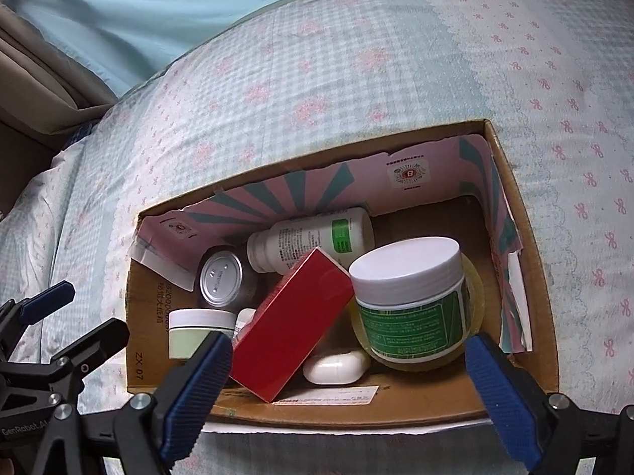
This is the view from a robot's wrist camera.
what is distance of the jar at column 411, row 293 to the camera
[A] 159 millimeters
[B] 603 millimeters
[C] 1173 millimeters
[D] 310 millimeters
[A] 159 millimeters
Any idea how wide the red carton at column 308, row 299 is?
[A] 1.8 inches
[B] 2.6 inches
[A] 1.8 inches
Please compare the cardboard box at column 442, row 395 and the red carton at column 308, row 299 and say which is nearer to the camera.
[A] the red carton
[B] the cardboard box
[B] the cardboard box
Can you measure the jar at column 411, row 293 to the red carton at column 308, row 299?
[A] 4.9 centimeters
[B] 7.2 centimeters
[B] 7.2 centimeters
